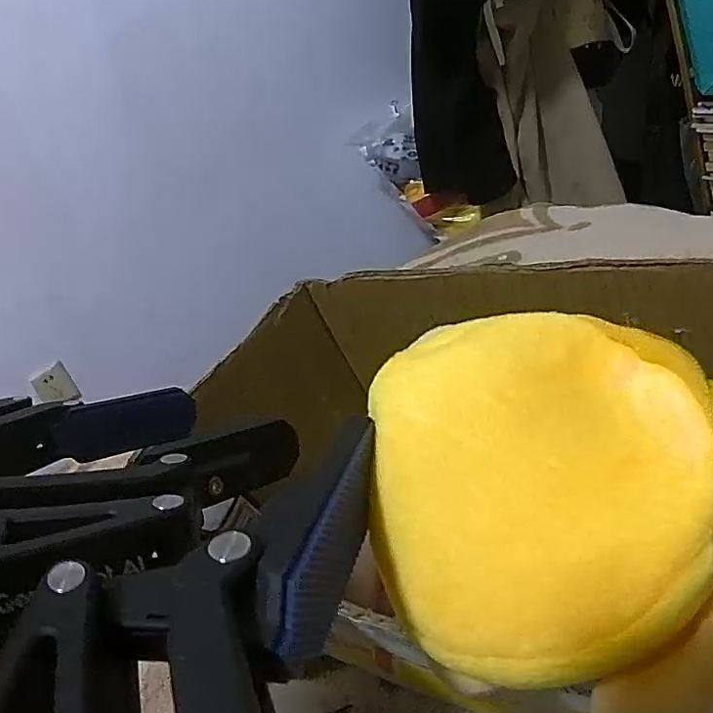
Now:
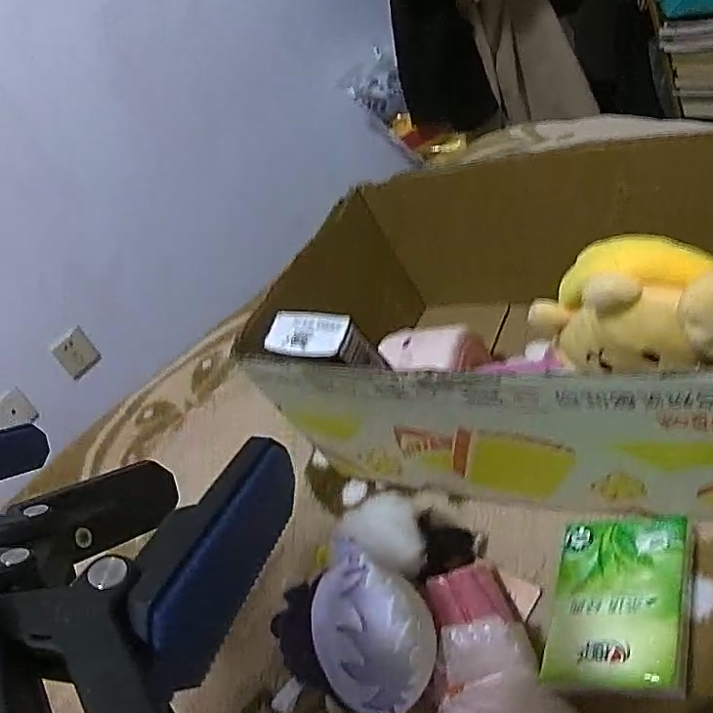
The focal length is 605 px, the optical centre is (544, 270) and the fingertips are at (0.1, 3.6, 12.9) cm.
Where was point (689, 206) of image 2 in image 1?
out of view
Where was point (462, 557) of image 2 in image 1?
out of view
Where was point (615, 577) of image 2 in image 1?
out of view
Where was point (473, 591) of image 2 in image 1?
out of view
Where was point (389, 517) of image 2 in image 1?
out of view
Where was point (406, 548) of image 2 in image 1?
out of view
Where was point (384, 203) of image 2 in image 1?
[334, 304]
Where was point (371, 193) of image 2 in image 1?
[320, 292]
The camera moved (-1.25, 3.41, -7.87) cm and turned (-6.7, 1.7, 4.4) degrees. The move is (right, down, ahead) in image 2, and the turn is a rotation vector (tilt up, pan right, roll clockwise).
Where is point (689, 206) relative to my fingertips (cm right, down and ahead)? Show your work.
Match in image 1: out of view, so can't triangulate
Depth ≈ 30.6 cm
Right of the camera ≈ 7.5 cm
Down from the camera ≈ -3.3 cm
From the fingertips = (right, down, depth) − fingertips = (7.5, -3.3, 30.6) − (0.1, 3.6, 12.9) = (7.4, -6.9, 17.7) cm
If I closed now, would that point be between the fingertips? no
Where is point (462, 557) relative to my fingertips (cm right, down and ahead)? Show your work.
Match in image 1: out of view, so can't triangulate
Depth ≈ 25.6 cm
Right of the camera ≈ -3.8 cm
Down from the camera ≈ 13.3 cm
From the fingertips = (right, down, depth) − fingertips = (-3.8, 13.3, 25.6) − (0.1, 3.6, 12.9) = (-3.9, 9.7, 12.7) cm
If I closed now, would that point be between the fingertips? no
